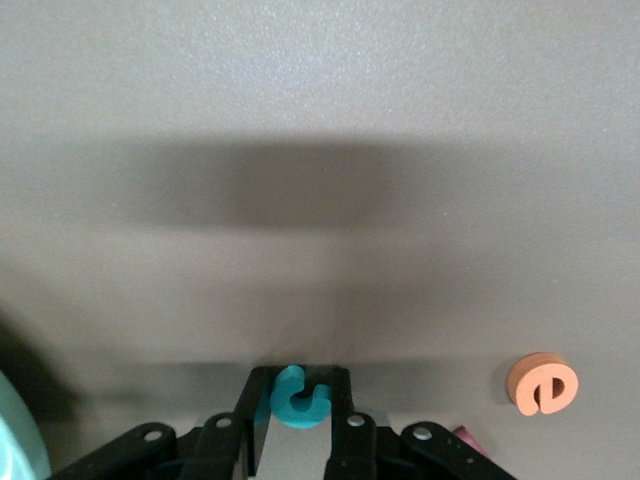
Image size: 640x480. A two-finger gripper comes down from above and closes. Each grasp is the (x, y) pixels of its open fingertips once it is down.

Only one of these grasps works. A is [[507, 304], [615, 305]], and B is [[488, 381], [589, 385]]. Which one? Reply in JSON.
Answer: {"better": "B", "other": "misses"}

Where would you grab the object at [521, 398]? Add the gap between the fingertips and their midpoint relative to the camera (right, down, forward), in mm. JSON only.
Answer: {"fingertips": [[490, 415], [589, 346]], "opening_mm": 49, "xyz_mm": [89, 57, 159]}

